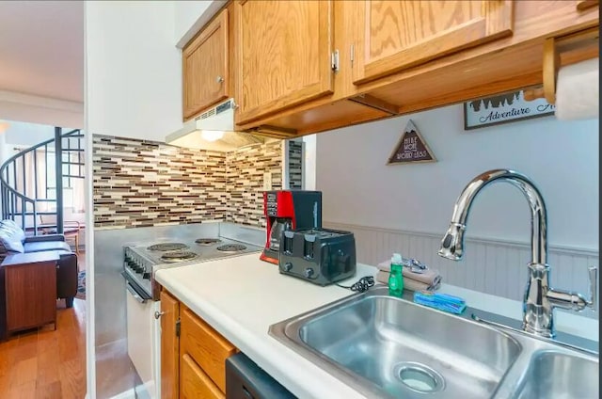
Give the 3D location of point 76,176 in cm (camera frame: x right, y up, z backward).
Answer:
(-414, 43, -534)

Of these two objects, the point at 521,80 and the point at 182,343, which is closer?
the point at 521,80

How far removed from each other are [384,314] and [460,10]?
2.71 feet

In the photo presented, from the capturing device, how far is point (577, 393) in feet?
1.93

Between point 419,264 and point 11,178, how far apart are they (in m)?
6.82

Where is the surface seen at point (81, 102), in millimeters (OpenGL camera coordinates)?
(-2616, 1160, -3441)

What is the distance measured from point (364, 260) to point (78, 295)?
10.5ft

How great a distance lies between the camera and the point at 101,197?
58.4 inches

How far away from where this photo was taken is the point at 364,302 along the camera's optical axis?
0.89m

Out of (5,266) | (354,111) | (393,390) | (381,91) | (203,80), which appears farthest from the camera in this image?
(5,266)

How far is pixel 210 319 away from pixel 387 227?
7.13ft

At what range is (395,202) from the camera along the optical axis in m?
2.64

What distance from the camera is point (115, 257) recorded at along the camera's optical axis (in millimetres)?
1526

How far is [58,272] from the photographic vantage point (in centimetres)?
277

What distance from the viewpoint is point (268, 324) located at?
716 mm

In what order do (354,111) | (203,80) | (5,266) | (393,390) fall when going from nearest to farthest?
(393,390), (354,111), (203,80), (5,266)

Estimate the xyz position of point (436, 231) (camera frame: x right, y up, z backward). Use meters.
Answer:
(1.10, -0.26, -2.34)

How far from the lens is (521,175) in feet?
2.19

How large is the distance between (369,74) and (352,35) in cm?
14

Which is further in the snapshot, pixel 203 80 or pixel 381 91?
pixel 203 80

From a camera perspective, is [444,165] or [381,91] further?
[444,165]

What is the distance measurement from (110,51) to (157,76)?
237mm

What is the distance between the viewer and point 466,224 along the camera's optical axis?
644mm
